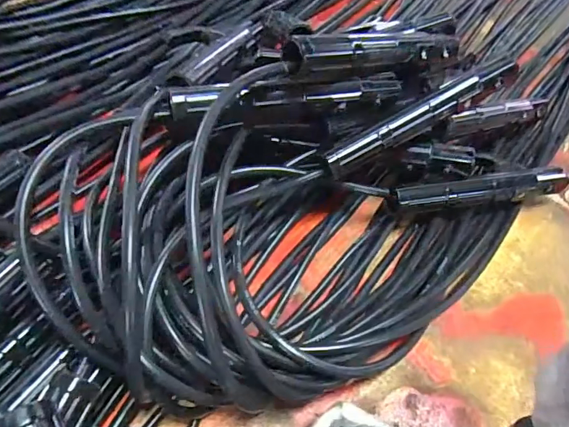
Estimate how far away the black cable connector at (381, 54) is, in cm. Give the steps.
Edge pixels: (281, 56), (459, 47)
Physical size ~ 15.0 cm
Size in pixels = sqrt((459 - 281)**2 + (56 - 47)**2) = 178 px
Focal length ~ 440 px
Depth = focal length * physical size / size in pixels = 440 * 15.0 / 178 = 37.1 cm
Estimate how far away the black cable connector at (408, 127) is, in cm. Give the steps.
Edge pixels: (325, 172), (515, 61)
Physical size ~ 19.5 cm
Size in pixels = sqrt((515 - 325)**2 + (172 - 61)**2) = 220 px
Depth = focal length * physical size / size in pixels = 440 * 19.5 / 220 = 39.0 cm
